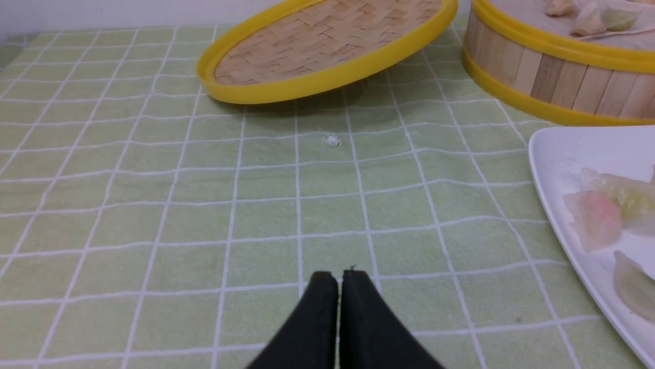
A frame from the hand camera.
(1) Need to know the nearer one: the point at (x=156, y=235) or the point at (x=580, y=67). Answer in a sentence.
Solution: Pretty sure it's the point at (x=156, y=235).
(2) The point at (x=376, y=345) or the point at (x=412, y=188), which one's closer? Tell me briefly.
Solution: The point at (x=376, y=345), it seems.
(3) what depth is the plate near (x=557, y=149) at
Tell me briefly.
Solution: About 13.9 inches.
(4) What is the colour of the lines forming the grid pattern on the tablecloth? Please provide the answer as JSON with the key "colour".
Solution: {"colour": "white"}
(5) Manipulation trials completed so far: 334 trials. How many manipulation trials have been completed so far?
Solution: A total of 334 manipulation trials have been completed so far.
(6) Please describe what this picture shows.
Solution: The picture shows a table covered with a green checked cloth, on which rest a yellow-rimmed round steamer with pale dumpling-like items, its woven lid and a white plate holding similar items, with dark gripper fingers visible in the foreground.
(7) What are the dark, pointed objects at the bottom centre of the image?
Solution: They are the fingers of a gripper.
